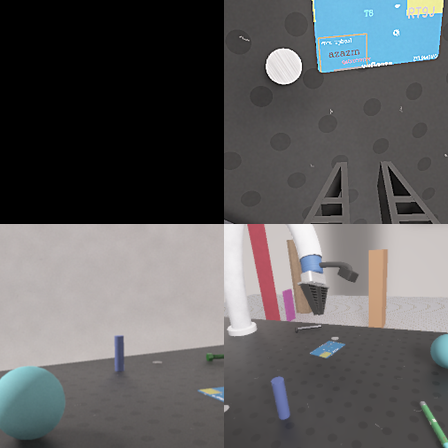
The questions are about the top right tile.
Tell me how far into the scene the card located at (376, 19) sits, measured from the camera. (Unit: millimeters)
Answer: 167
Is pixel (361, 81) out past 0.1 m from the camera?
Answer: yes
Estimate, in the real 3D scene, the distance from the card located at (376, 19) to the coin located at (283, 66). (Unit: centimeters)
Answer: 6.4
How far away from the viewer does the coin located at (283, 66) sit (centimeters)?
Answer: 16.0
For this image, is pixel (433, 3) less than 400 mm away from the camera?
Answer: yes
